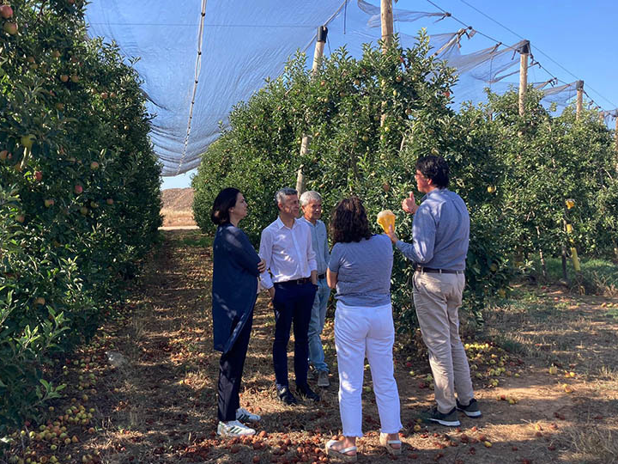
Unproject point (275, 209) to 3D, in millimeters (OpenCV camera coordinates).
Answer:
(-707, -470, 10031)

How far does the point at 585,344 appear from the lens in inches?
271

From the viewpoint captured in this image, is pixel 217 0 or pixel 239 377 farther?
pixel 217 0

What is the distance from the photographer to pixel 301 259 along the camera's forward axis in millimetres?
4475

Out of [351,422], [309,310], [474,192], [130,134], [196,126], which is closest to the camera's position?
[351,422]

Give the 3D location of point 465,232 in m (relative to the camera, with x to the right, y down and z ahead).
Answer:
(1.29, 0.00, 4.11)

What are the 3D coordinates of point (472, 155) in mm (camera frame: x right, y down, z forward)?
(1865, -880, 5686)

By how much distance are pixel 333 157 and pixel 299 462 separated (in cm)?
394

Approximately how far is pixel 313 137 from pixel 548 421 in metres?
4.63

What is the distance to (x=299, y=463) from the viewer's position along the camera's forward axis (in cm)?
362

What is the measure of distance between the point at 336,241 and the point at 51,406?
10.9 ft

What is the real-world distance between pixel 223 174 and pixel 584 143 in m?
10.7

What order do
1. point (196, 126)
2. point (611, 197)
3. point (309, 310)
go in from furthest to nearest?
point (196, 126)
point (611, 197)
point (309, 310)

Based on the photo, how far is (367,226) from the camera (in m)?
3.73

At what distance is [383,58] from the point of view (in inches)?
239

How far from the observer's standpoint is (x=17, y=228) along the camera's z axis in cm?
359

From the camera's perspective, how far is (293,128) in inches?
359

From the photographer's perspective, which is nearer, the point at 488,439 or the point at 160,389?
the point at 488,439

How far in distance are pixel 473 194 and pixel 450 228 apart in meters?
2.12

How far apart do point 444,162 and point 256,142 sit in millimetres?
6675

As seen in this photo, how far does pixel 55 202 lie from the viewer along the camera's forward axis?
3862 mm

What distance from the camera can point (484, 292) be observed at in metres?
5.58
